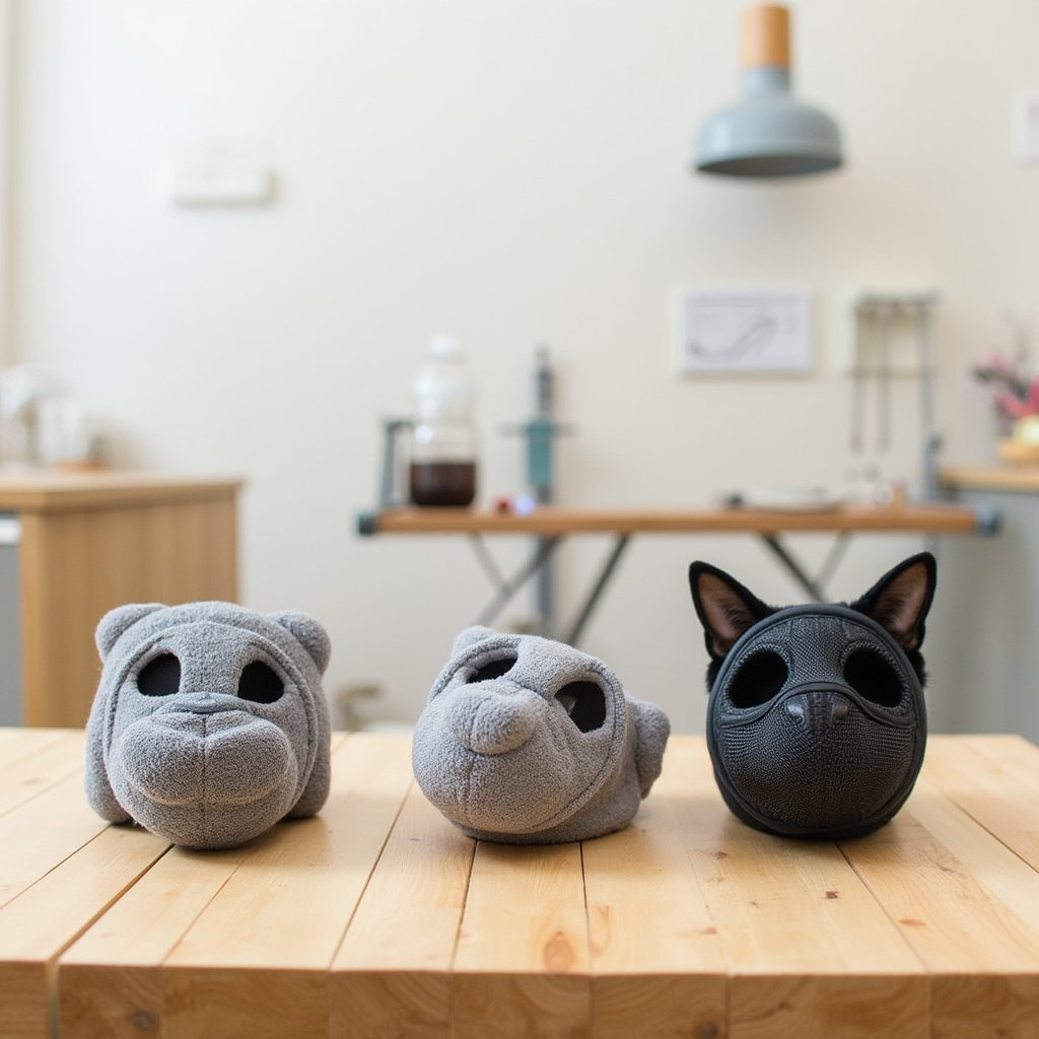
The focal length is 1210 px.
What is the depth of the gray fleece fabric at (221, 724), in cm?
81.9
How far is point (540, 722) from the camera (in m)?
0.80
